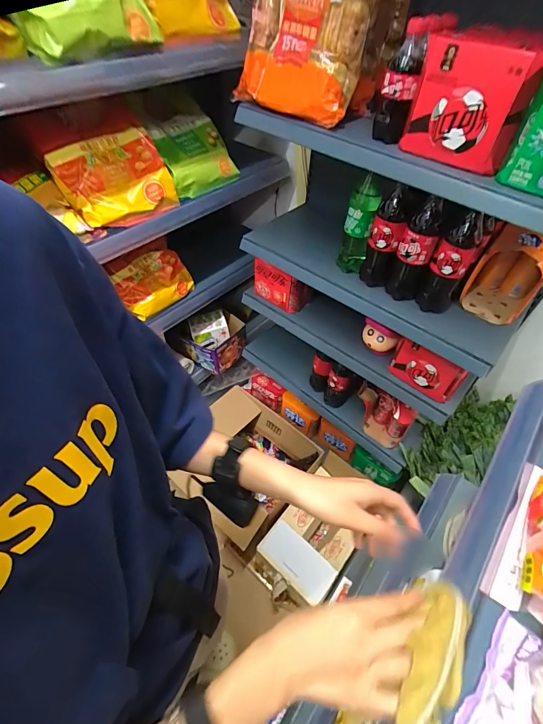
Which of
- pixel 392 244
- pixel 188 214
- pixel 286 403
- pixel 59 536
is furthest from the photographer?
pixel 286 403

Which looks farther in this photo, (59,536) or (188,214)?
(188,214)

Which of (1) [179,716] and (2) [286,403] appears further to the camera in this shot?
(2) [286,403]

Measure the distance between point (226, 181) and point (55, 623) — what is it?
1.02 meters

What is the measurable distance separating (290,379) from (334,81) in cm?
84.9

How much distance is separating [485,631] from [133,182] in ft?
3.17

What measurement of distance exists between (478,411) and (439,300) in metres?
0.57

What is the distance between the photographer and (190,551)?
0.46 m

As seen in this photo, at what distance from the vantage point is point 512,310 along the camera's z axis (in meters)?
0.81

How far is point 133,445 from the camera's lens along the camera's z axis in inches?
11.57

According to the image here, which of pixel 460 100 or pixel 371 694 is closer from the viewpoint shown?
pixel 371 694

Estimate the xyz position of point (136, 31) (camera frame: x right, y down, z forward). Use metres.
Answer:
(-0.241, -0.588, 0.628)

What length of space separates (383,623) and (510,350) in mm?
1083

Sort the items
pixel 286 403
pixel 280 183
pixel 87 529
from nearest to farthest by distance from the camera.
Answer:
pixel 87 529
pixel 280 183
pixel 286 403

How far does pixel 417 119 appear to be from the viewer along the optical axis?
0.58 m

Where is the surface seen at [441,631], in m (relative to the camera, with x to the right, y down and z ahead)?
(0.135, 0.213, 0.280)

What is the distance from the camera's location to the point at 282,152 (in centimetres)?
106.7

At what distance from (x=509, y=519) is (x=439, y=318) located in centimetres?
51.1

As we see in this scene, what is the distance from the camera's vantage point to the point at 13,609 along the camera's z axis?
20.7 centimetres

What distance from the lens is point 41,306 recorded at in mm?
210

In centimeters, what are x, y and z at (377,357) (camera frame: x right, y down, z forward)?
(28.3, -1.2, 94.3)

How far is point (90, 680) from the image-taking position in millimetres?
252

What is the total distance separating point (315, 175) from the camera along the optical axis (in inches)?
39.00
